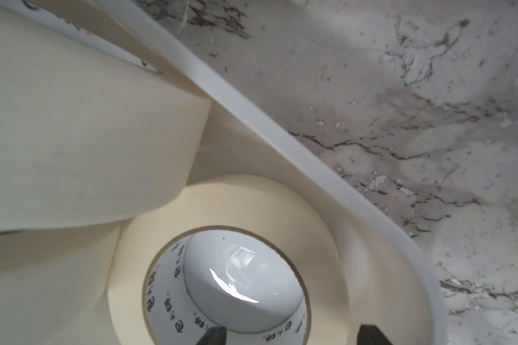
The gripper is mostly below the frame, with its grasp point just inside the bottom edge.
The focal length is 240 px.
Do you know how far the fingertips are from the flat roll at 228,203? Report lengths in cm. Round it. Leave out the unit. 6
